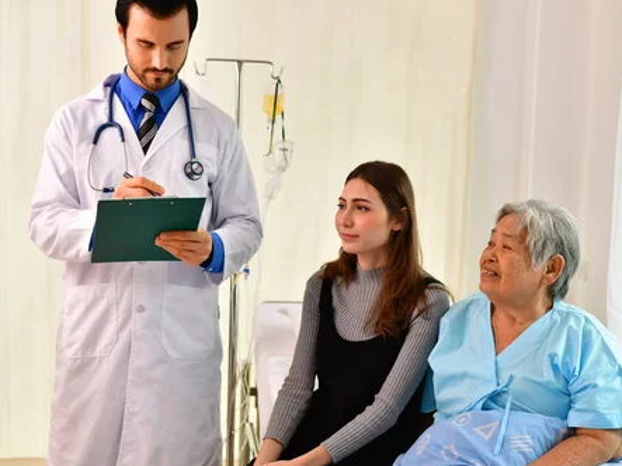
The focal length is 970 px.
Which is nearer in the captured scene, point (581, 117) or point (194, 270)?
point (194, 270)

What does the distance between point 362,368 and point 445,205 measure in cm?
187

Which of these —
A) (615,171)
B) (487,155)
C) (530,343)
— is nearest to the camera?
(530,343)

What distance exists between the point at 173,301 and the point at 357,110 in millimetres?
1857

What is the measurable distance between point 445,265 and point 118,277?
2.03 meters

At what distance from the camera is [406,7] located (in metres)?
3.90

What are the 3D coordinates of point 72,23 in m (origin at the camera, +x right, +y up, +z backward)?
(-0.90, 0.79, -3.68)

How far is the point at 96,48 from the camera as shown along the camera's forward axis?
12.3ft

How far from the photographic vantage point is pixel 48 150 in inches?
89.1

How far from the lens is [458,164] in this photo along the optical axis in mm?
3967

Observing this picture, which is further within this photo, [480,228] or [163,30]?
[480,228]

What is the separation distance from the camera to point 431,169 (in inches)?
156

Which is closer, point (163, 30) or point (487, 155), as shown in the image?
point (163, 30)

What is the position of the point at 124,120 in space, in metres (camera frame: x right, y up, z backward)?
(-0.43, 0.26, -2.27)

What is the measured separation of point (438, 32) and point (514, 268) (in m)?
2.11

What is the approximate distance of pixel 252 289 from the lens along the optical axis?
12.7 feet

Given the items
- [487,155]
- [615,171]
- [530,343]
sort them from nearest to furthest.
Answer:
[530,343], [615,171], [487,155]

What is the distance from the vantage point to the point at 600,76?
118 inches

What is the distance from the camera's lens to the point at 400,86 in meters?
3.91

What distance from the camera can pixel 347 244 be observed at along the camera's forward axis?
2255 mm

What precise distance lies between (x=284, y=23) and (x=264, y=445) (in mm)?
2086

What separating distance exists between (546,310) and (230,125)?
0.88 m

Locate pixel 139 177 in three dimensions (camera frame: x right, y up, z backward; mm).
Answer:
(-369, 119, -2094)
